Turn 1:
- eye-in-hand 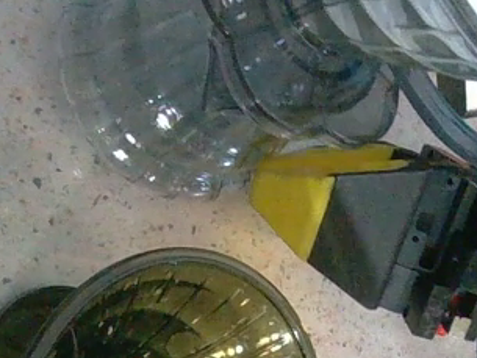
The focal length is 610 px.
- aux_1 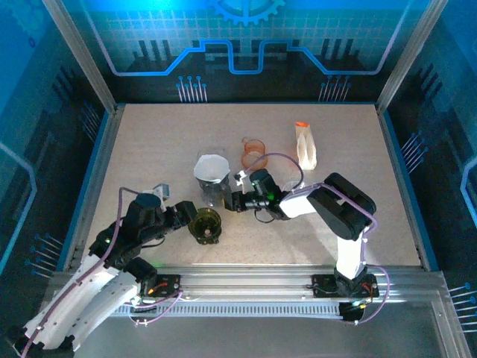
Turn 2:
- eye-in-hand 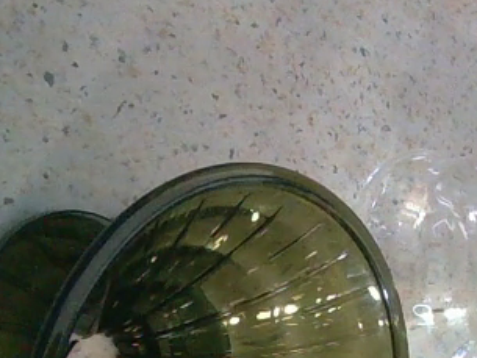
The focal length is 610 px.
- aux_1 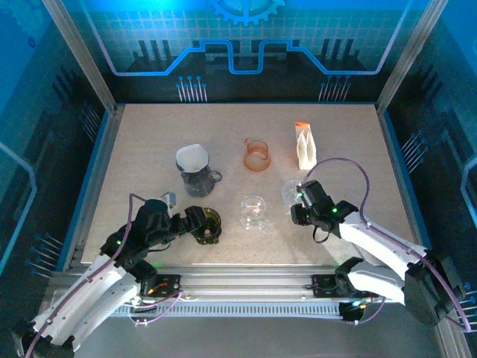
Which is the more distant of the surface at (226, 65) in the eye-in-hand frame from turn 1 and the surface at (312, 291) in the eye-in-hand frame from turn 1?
The surface at (312, 291) in the eye-in-hand frame from turn 1.

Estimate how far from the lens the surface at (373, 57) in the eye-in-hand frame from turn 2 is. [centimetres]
29.6 cm.

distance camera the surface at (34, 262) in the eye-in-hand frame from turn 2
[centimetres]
17.5 cm.

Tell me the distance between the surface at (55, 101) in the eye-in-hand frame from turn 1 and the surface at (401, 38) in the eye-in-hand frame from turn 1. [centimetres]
15.8 cm.

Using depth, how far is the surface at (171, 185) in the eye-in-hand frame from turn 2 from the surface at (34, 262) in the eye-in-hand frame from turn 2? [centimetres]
7.4 cm.

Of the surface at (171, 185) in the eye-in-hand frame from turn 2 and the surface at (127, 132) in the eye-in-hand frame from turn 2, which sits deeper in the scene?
The surface at (127, 132) in the eye-in-hand frame from turn 2.

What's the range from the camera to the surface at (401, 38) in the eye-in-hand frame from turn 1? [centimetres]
14.0 cm.

